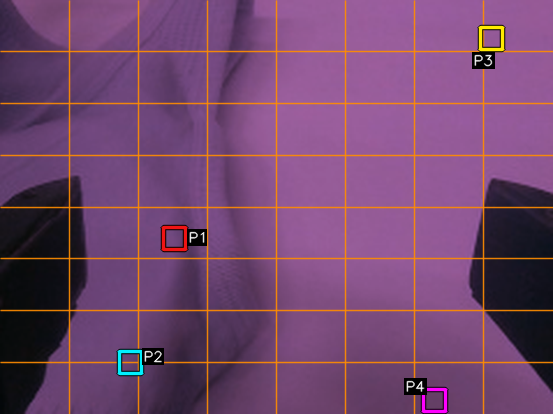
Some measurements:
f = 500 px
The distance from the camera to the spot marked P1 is 19.2 centimeters.
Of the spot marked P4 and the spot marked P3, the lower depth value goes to the spot marked P4.
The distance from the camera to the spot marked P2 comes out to 16.9 centimeters.
